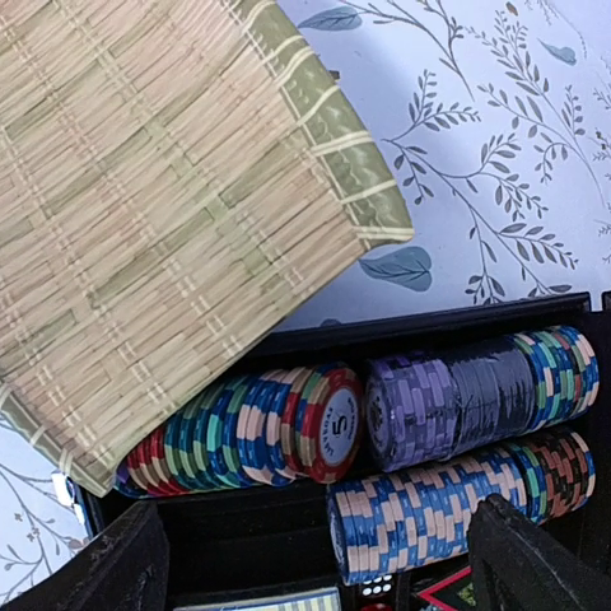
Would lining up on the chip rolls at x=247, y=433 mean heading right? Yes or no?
No.
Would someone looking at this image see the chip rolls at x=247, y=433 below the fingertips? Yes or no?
No.
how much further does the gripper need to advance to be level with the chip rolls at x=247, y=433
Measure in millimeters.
35
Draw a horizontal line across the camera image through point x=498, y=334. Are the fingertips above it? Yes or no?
No.
